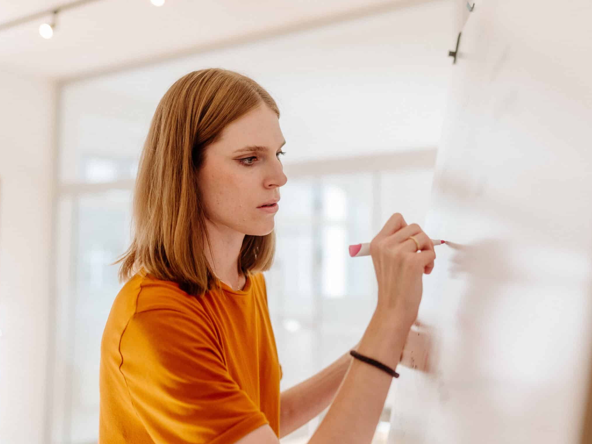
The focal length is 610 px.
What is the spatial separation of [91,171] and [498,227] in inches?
170

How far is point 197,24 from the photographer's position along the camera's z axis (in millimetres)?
3426

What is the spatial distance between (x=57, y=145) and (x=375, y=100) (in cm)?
266

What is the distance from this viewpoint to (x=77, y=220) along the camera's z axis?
452cm

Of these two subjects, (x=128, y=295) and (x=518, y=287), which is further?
(x=128, y=295)

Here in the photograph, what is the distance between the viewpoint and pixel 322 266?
3.30 meters

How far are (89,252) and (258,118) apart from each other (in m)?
3.86

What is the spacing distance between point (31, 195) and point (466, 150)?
4.35 meters

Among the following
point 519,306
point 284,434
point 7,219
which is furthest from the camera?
point 7,219

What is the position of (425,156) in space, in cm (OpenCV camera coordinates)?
(63, -32, 296)

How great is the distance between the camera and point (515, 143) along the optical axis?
444 mm

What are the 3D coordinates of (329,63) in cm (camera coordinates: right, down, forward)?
(18, -87, 335)

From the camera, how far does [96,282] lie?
4.39 metres

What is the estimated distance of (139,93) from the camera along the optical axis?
421cm

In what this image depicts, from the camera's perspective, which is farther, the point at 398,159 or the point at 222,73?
the point at 398,159

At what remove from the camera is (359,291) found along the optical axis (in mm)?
3121

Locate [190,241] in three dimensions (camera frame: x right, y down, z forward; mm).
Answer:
(-148, 27, 873)

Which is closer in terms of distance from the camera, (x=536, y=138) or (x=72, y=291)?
(x=536, y=138)

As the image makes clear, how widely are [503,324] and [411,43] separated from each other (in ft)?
9.37

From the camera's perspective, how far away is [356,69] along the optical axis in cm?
324

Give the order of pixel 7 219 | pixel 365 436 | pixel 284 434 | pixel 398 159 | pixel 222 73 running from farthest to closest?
pixel 7 219, pixel 398 159, pixel 284 434, pixel 222 73, pixel 365 436

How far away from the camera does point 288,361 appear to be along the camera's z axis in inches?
134

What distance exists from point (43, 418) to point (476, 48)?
4.59m
